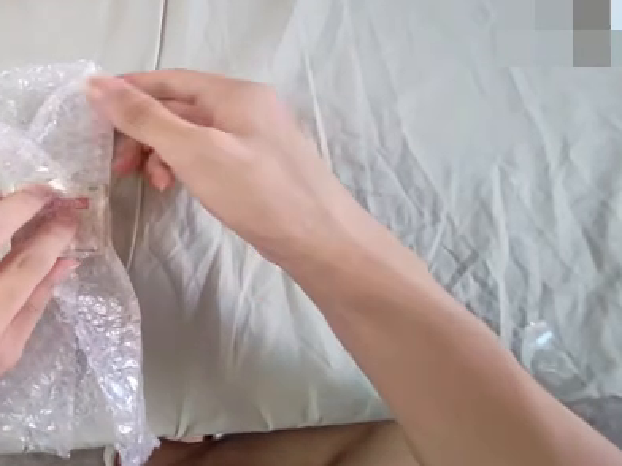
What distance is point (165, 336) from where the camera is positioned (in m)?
0.272

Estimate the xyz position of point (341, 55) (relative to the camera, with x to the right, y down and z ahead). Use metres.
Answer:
(0.017, -0.136, 0.336)

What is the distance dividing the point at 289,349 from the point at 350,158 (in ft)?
0.472

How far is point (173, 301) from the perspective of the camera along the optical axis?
275 mm

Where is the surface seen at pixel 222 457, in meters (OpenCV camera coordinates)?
(-0.076, 0.284, 0.520)

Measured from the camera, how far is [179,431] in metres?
0.272

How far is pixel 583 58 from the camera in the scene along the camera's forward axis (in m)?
0.417

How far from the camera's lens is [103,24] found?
26.6 cm

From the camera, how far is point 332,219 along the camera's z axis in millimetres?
207

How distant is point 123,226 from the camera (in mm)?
264

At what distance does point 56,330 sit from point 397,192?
0.717 ft

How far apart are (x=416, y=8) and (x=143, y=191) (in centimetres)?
21.8

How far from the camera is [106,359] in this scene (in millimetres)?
208

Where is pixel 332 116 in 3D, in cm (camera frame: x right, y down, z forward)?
(1.2, -8.8, 33.1)

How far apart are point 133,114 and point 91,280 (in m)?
0.098

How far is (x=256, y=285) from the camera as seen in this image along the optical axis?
301 millimetres
